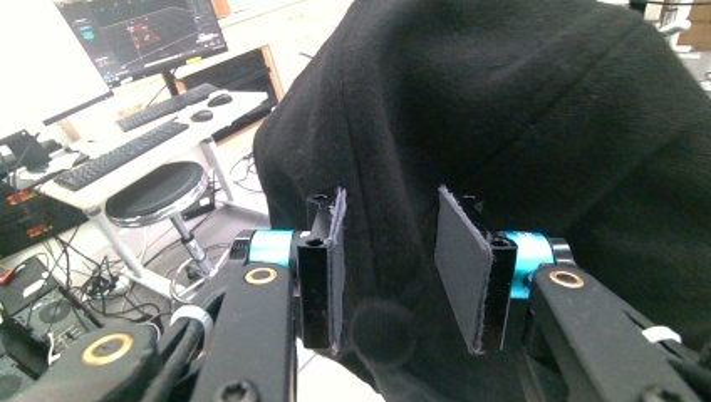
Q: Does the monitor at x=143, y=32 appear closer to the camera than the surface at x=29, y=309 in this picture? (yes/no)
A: no
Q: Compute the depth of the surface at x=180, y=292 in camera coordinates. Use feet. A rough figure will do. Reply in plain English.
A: That's 5 ft.
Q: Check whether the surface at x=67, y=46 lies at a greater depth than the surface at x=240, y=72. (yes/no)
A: no
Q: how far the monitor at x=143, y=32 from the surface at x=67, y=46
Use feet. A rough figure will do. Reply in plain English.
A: approx 1 ft
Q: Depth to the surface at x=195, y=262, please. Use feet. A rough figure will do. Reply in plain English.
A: Roughly 5 ft from the viewpoint.
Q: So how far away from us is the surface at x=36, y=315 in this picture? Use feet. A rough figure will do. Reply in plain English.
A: Around 4 ft.
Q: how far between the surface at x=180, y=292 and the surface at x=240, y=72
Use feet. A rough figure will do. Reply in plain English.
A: Straight line: 5 ft.
